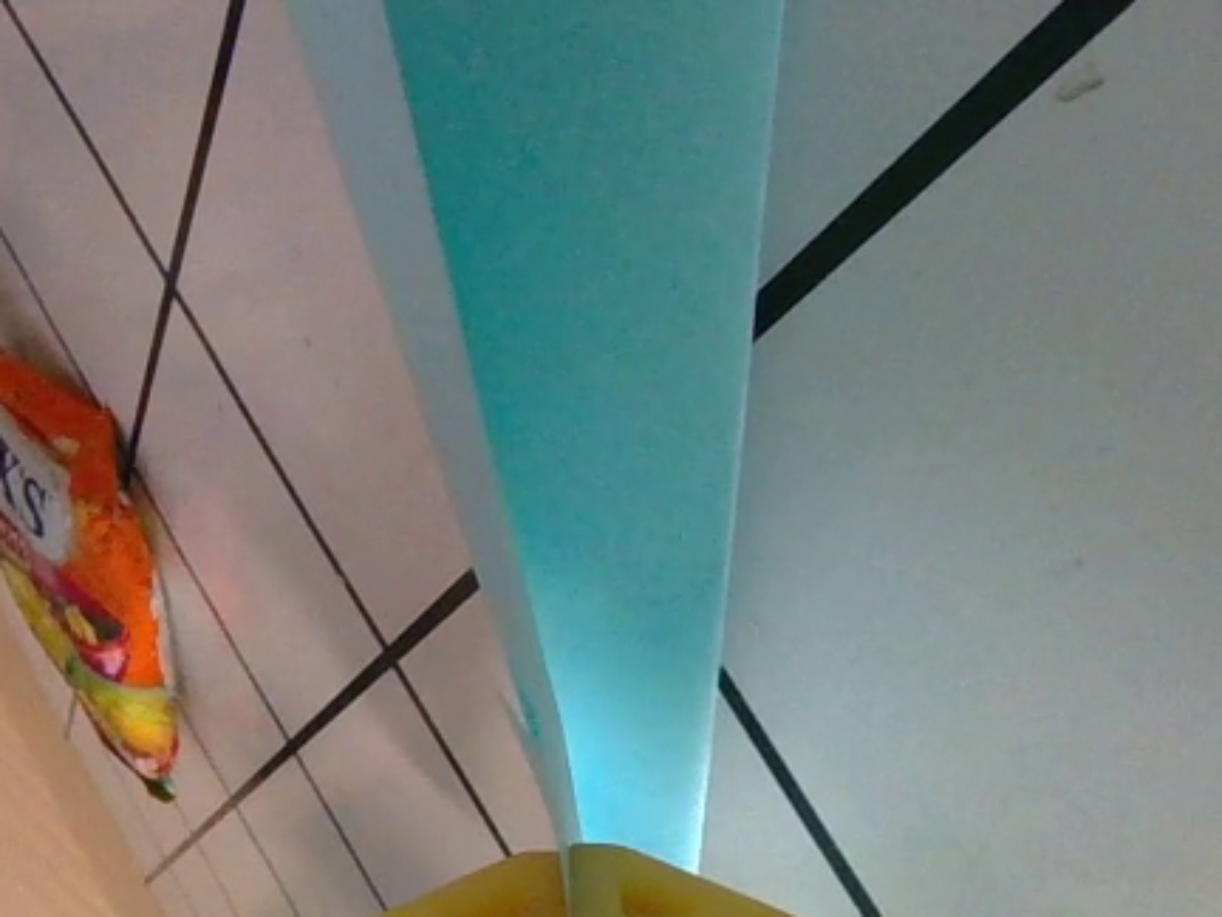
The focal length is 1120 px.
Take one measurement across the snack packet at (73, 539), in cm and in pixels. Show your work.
Real size ~ 16.8 cm
Edges: (2, 348), (169, 799)
Size in the image = sqrt((169 - 2)**2 + (799 - 348)**2) = 481 px
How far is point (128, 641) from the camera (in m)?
0.356
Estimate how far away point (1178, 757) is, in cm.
10.7
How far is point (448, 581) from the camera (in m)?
0.210
